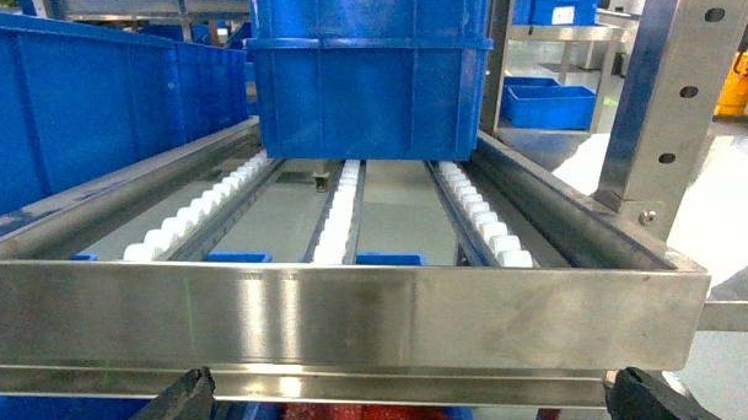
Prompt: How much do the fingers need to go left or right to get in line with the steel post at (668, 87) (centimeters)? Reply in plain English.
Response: To line the gripper up with the steel post at (668, 87), it needs to move 20.0 cm right.

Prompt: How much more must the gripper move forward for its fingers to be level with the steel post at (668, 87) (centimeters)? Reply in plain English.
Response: In the pointing direction, the distance still to close between the jaws and the steel post at (668, 87) is 28.7 cm.

